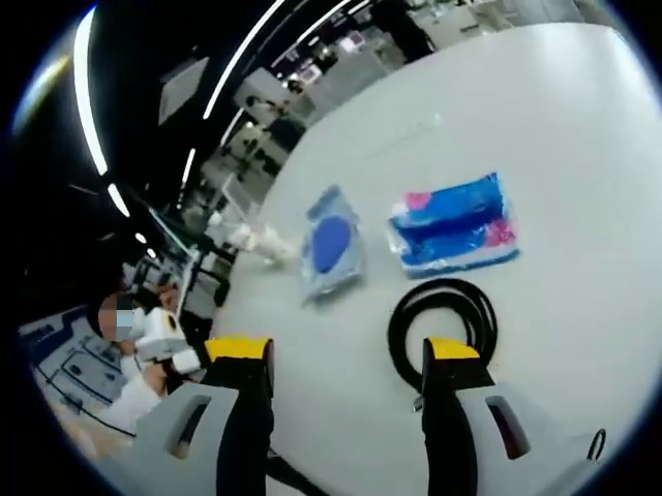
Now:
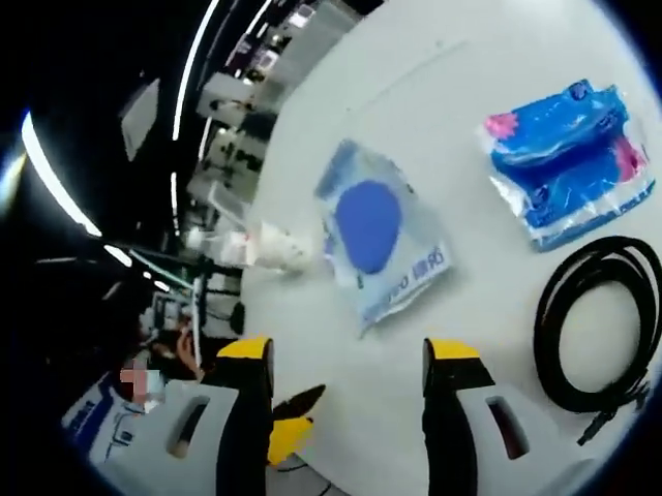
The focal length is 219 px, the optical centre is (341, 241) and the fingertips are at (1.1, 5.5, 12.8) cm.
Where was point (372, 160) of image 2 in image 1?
[344, 205]
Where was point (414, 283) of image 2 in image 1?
[337, 279]
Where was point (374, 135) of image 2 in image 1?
[354, 188]
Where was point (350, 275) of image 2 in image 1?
[310, 272]
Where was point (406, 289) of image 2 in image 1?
[333, 282]
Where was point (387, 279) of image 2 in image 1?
[328, 277]
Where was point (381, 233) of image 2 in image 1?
[334, 250]
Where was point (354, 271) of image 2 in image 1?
[313, 270]
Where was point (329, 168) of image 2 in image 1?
[318, 203]
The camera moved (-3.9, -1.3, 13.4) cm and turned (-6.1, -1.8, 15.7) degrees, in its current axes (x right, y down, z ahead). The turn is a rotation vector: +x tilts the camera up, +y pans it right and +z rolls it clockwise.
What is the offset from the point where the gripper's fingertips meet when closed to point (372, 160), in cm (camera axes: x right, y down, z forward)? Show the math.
Same point in image 1: (344, 205)
Lens distortion: too large to triangulate
Depth by eye ≈ 22.7 cm
Right of the camera ≈ 3.4 cm
Down from the camera ≈ -8.9 cm
Offset = (right, down, depth) - fingertips = (3.4, -8.9, 22.7) - (1.1, 5.5, 12.8) = (2.3, -14.4, 9.9) cm
Is that point where the fingertips would close? no
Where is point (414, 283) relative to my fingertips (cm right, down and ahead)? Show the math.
Same point in image 1: (337, 279)
Lens distortion: small
Without the rotation = (337, 279) rotated by (6.1, 1.8, -15.7) degrees = (351, 254)
Parallax in x = 351 - 414 = -63 px
Pixels from centre = 351 - 341 = 10 px
Depth = (focal length · move right - pixels from centre · move ahead) / parallax = (219 · (-3.9) - 10 · 13.4) / (-63) = (-854.1 - 134) / (-63) = -988.1 / (-63) = 15.7 cm
Right of the camera ≈ 5.5 cm
Down from the camera ≈ 3.2 cm
Offset = (right, down, depth) - fingertips = (5.5, 3.2, 15.7) - (1.1, 5.5, 12.8) = (4.4, -2.3, 2.9) cm
Is that point where the fingertips would close? no
